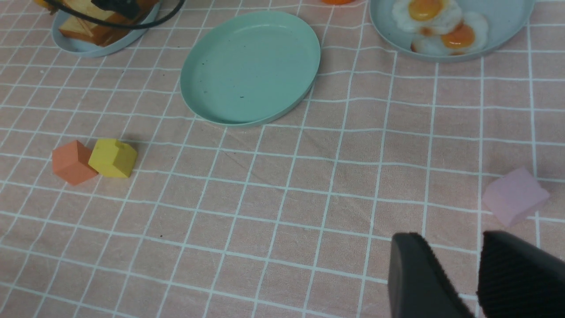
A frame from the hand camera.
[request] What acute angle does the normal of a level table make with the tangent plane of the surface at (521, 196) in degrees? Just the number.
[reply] 90
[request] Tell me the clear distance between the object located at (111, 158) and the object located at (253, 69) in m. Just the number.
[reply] 0.087
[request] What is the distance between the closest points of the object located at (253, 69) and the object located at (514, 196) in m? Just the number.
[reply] 0.222
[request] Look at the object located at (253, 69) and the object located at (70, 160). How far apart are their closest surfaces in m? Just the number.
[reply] 0.130
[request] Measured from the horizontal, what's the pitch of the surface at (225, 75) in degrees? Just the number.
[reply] 0
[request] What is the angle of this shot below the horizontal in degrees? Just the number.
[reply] 57
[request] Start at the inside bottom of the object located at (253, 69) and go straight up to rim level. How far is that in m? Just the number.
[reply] 0.015
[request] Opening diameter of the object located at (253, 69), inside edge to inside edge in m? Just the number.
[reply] 0.178
